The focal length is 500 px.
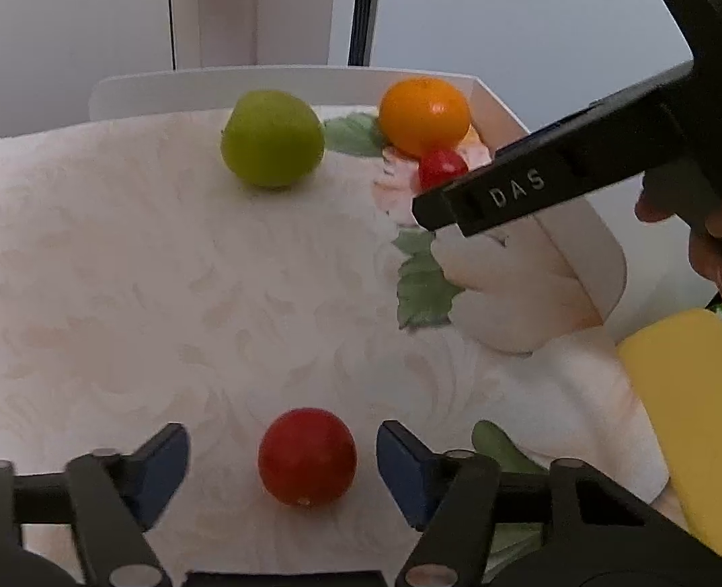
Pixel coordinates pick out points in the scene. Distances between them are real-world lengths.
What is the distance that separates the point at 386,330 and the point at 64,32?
1.15 m

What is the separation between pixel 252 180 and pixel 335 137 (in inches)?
3.35

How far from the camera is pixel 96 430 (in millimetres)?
156

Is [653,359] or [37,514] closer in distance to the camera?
[37,514]

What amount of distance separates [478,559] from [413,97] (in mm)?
276

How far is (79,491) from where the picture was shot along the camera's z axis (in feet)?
0.25

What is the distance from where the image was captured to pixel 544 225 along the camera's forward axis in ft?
0.91

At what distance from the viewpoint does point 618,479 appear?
17.6 centimetres

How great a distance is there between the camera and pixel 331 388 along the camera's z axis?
0.19 metres

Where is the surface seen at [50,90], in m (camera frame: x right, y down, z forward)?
(-0.741, -0.518, 0.989)

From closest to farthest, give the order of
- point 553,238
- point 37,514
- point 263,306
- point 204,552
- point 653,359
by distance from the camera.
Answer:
1. point 37,514
2. point 204,552
3. point 263,306
4. point 553,238
5. point 653,359

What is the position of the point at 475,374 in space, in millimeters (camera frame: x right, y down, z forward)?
(48, 33, 202)

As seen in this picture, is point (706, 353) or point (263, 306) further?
point (706, 353)

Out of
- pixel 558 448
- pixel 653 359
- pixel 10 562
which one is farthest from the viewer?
pixel 653 359

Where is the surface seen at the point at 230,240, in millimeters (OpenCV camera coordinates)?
(-62, -26, 234)

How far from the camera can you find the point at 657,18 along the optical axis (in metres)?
0.40

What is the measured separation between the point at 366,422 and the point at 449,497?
0.316 ft

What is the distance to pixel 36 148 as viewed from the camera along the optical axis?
10.56 inches

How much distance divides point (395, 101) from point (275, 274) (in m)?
0.14

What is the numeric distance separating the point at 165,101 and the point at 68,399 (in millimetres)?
214

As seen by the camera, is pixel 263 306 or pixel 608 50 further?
pixel 608 50

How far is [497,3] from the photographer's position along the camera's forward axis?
1.204 feet

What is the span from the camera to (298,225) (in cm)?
24.9
